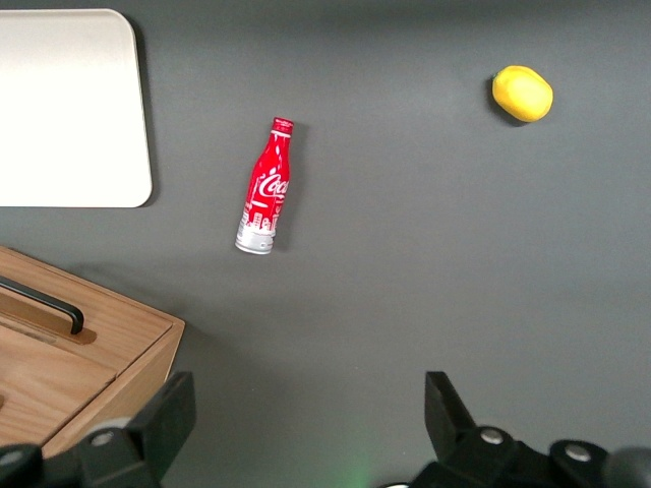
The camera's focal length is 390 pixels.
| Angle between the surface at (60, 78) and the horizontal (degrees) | 0 degrees |
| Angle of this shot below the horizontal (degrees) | 76 degrees |
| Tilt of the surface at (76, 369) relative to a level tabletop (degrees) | 86 degrees |
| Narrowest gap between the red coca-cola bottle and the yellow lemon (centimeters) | 26.2cm |
